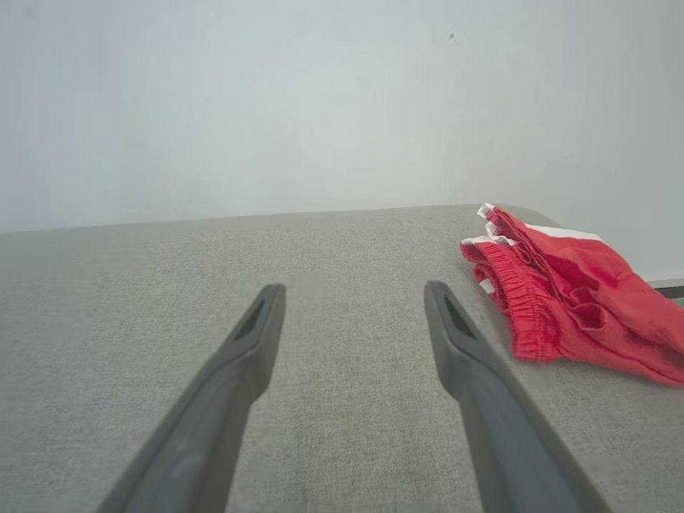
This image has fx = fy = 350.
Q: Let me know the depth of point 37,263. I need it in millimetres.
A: 350 mm.
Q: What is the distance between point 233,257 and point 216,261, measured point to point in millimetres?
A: 16 mm.
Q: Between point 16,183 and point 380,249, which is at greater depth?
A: Point 16,183.
